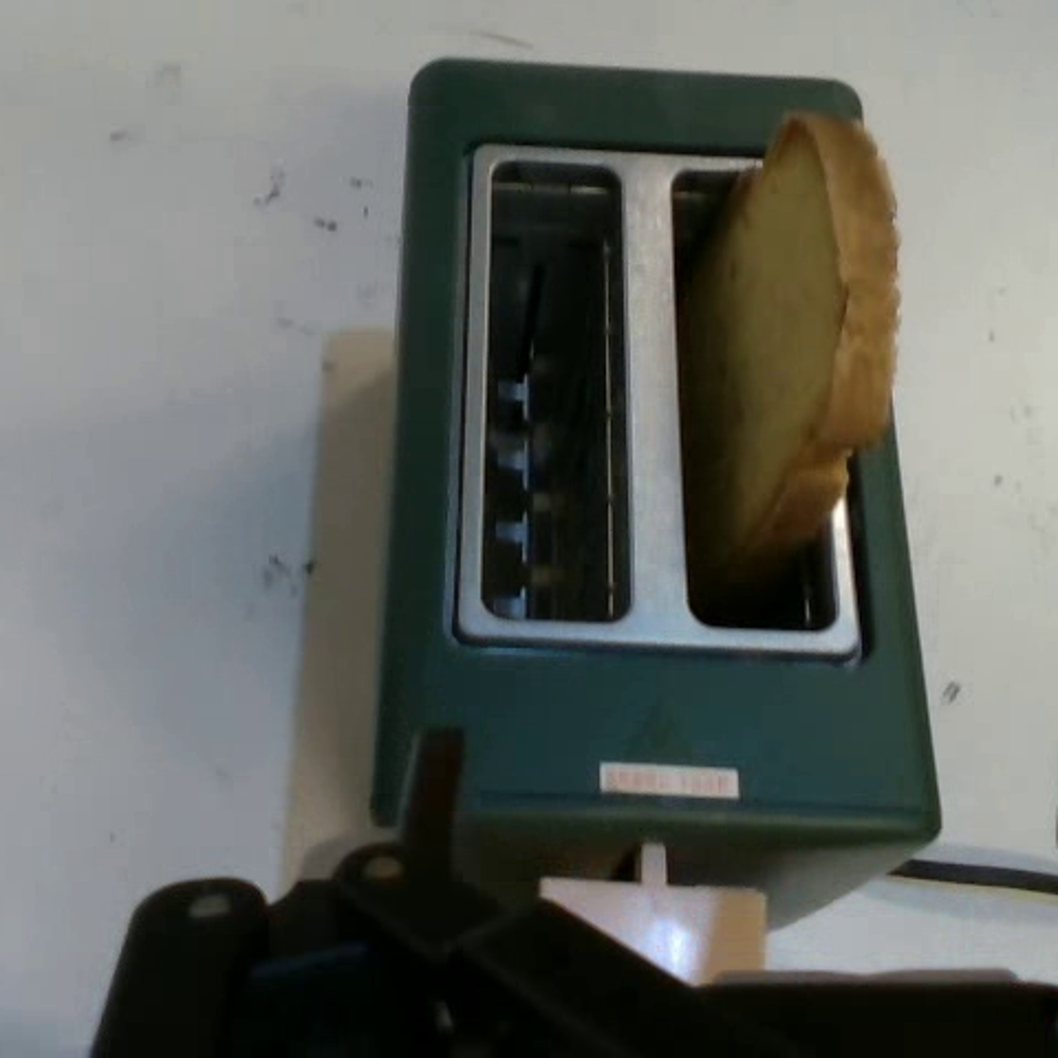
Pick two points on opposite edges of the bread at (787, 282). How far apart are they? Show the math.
Physical span ≈ 10.9 cm
Edge pixels: (787, 117), (787, 567)
Apparent span = 567 − 117 = 450 px
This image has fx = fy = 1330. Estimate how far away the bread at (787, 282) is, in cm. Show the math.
Distance from the camera = focal length × physical span ÷ apparent span = 1330 × 10.9 ÷ 450 = 32.2 cm
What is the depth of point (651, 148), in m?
0.36
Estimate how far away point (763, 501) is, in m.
0.32
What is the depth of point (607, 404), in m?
0.34
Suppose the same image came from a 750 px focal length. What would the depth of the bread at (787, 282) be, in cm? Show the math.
Distance from the camera = focal length × physical span ÷ apparent span = 750 × 10.9 ÷ 450 = 18.2 cm
